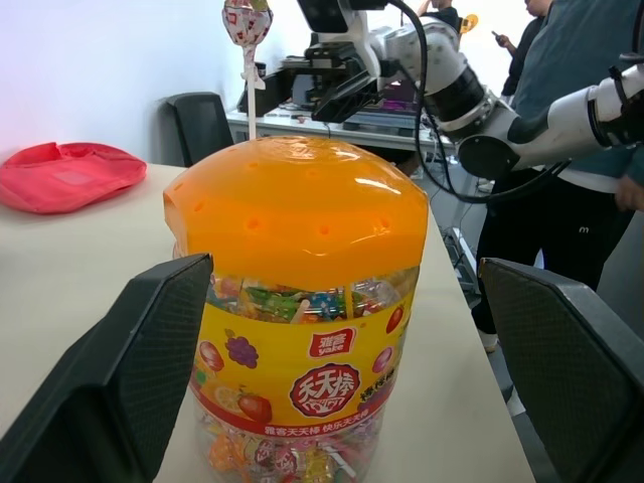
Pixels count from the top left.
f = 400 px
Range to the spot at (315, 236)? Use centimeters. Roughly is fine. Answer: ~15 cm
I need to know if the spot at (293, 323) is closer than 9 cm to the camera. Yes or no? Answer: no
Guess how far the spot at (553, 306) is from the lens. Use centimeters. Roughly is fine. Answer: ~7 cm
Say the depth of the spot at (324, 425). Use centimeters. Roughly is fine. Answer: ~19 cm
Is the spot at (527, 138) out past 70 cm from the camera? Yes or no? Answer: no
